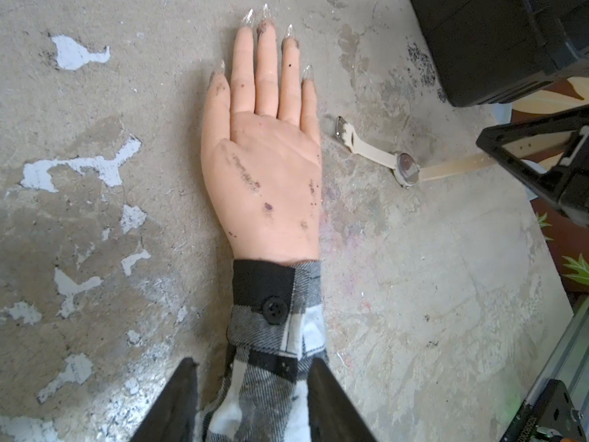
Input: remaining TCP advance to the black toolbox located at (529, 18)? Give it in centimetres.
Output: 27.8 cm
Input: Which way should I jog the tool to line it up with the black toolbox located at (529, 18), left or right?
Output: right
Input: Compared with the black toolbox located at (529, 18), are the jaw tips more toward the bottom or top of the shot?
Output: bottom
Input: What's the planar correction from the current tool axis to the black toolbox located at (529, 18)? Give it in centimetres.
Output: right: 27.3 cm, up: 11.5 cm
